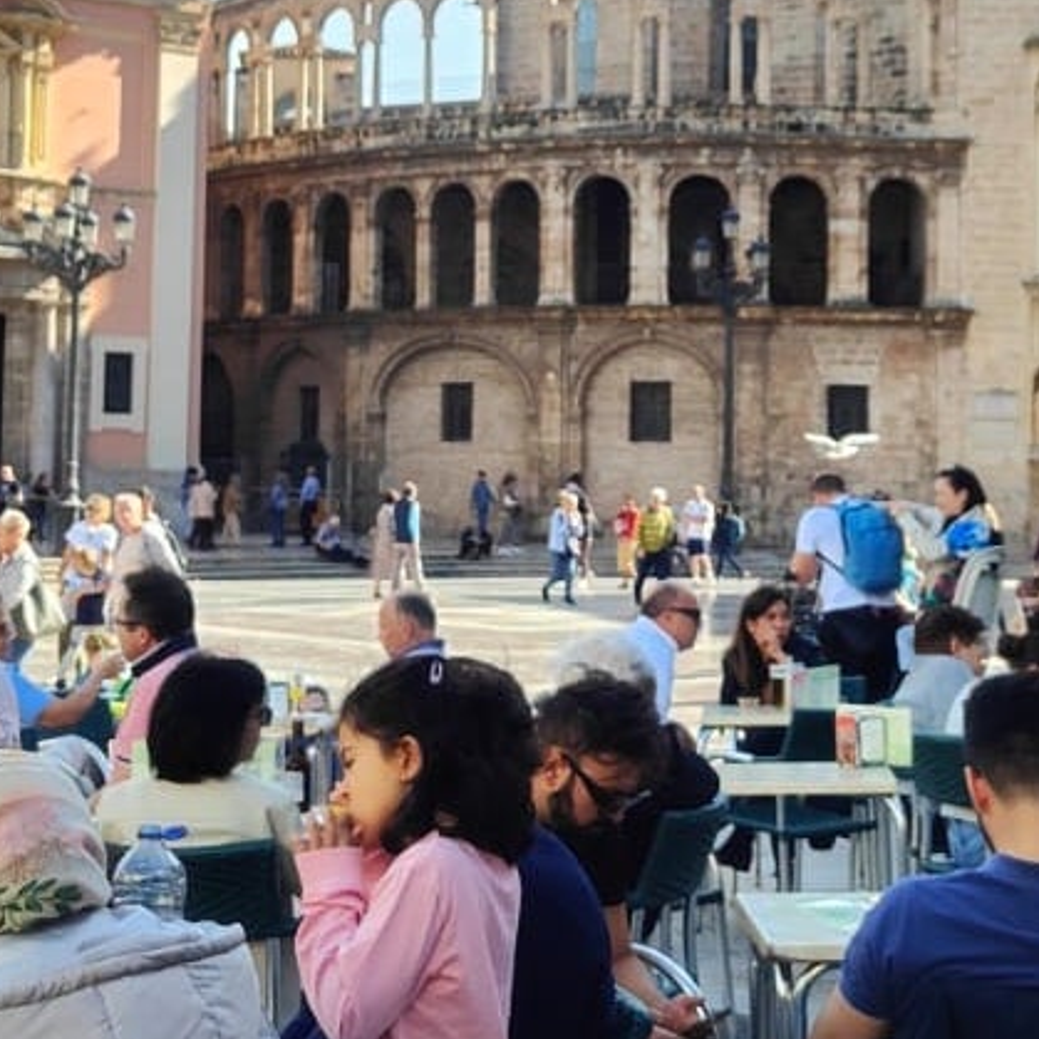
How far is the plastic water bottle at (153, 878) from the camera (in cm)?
406.6
